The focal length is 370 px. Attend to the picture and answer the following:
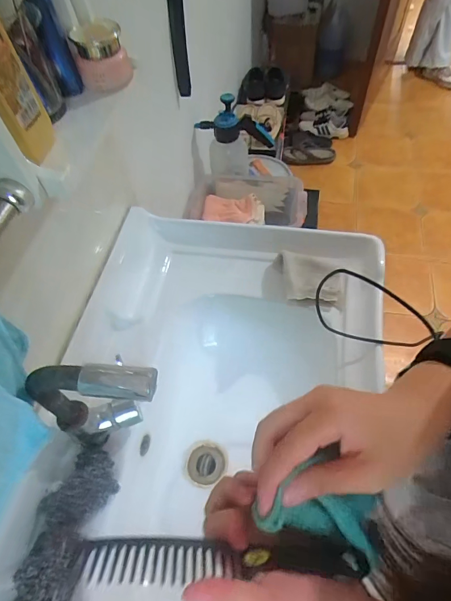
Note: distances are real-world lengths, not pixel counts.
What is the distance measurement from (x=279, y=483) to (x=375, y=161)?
1772 millimetres

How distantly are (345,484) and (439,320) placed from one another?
129.7 cm

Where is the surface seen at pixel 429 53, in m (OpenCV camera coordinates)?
(0.966, -1.171, 1.739)

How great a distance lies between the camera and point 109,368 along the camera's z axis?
0.335 m

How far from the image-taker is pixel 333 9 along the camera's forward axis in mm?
1401

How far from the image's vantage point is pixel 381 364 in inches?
21.71

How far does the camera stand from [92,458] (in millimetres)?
504

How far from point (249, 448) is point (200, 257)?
0.351 meters

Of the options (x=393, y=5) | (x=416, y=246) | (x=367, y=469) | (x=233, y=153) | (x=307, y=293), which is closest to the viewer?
(x=367, y=469)

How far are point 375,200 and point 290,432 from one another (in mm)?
1566

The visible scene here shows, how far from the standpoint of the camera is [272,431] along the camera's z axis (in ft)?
0.799

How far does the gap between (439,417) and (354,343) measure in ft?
1.049

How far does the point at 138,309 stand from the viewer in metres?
0.644

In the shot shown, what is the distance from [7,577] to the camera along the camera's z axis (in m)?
0.432

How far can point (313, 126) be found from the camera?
5.691 feet

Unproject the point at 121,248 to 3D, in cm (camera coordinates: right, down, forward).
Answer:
(-18.6, -9.3, 65.9)

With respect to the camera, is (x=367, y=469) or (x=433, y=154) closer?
(x=367, y=469)

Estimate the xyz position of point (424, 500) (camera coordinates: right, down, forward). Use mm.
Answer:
(169, 170, 312)

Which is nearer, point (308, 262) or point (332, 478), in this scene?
point (332, 478)

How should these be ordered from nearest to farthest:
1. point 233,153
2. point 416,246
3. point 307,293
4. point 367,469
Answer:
point 367,469 → point 307,293 → point 233,153 → point 416,246

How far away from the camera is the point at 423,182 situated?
5.285ft

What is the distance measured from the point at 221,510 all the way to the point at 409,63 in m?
2.252

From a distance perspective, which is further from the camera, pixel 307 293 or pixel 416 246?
pixel 416 246
